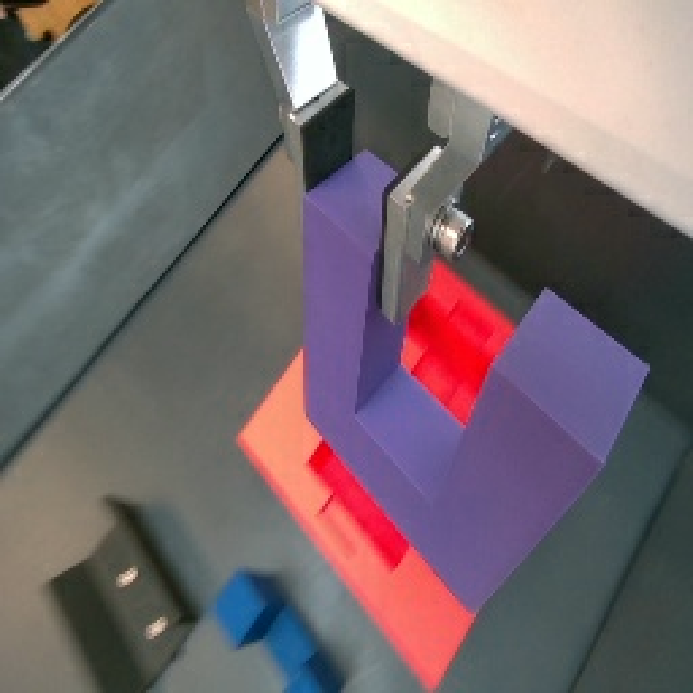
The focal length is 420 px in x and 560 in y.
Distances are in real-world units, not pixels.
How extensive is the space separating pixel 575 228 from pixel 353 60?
27.7cm

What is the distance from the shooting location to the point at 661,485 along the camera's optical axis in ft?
1.287

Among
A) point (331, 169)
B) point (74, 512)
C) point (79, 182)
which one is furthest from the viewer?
point (79, 182)

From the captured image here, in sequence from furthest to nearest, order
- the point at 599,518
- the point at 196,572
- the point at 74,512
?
the point at 74,512
the point at 196,572
the point at 599,518

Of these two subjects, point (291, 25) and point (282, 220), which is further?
point (282, 220)

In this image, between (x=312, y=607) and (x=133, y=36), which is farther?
(x=133, y=36)

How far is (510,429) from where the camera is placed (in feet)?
0.367

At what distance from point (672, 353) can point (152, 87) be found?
59.5 centimetres

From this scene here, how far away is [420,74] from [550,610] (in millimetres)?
407

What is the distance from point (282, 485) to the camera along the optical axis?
383mm

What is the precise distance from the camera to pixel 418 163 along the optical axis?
114 millimetres

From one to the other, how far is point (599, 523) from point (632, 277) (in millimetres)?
172

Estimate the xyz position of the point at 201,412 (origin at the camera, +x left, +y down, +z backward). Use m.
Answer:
(0.154, 0.056, -0.473)

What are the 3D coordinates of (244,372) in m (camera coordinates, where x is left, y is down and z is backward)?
(0.107, 0.022, -0.481)

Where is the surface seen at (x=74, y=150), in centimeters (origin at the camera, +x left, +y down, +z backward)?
(30.4, -16.9, -48.1)

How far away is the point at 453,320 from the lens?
16.56 inches

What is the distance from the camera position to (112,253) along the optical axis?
0.506m

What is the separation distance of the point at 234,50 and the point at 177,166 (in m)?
0.138

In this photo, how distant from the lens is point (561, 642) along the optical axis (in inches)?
14.36

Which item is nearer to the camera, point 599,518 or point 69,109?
point 599,518

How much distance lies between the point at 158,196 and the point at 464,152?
0.501 meters

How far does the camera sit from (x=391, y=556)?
0.391 m

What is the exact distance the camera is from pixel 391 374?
18.4 centimetres
